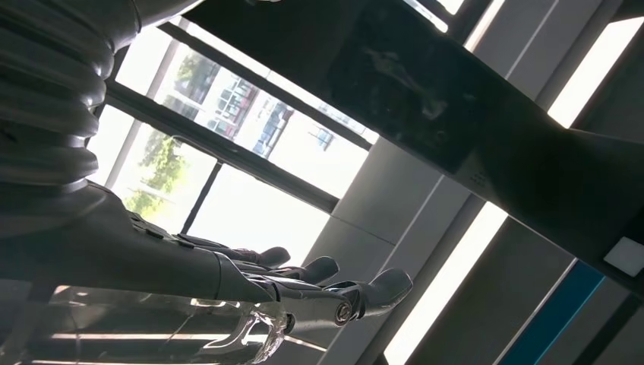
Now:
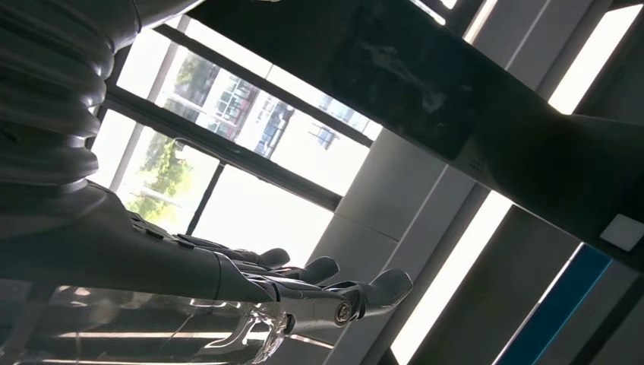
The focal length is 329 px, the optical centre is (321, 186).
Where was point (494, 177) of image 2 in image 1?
[495, 192]
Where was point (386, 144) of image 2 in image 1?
[385, 148]
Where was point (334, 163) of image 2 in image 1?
[332, 165]
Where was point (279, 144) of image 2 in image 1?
[278, 143]
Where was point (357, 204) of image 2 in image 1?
[354, 207]
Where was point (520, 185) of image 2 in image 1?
[522, 200]
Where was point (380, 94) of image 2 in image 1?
[380, 101]
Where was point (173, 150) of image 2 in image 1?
[171, 147]
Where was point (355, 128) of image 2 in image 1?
[354, 130]
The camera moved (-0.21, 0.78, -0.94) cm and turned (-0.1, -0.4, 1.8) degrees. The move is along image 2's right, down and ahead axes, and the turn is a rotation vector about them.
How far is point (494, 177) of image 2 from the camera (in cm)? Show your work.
Same point in image 1: (495, 192)
Lens distortion: small
With the camera's turn undone = (495, 192) rotated by (0.1, 0.4, -1.8) degrees = (498, 186)
Disparity in y = 186 - 177 = 9 px, too small to triangulate
Depth by eye: about 44.8 cm
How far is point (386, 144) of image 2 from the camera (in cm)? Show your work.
Same point in image 1: (385, 148)
Lens distortion: small
With the camera's turn undone = (385, 148) rotated by (0.1, 0.4, -1.8) degrees = (386, 145)
Disparity in y = 145 - 144 = 1 px, too small to triangulate
Depth by eye: about 210.6 cm
